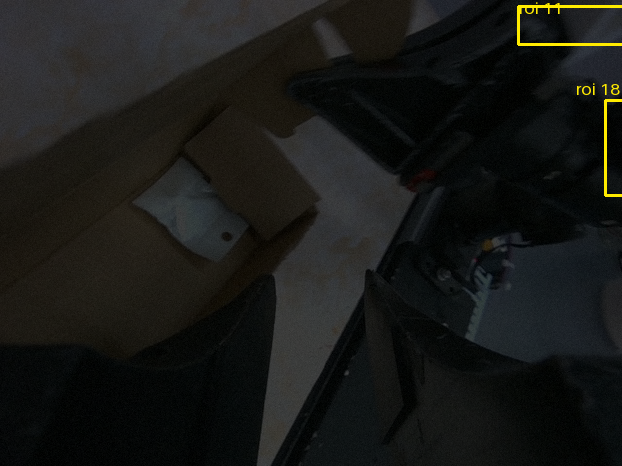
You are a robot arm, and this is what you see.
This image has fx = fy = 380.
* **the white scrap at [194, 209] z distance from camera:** 26 centimeters
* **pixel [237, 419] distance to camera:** 9 centimeters
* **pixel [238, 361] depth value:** 9 centimeters
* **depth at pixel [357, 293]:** 34 centimeters
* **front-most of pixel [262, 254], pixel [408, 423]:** Pixel [408, 423]
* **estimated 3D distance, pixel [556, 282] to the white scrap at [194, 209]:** 52 centimeters
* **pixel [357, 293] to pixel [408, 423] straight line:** 27 centimeters
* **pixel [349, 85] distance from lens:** 20 centimeters
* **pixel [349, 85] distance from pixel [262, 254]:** 13 centimeters
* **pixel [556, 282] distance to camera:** 54 centimeters
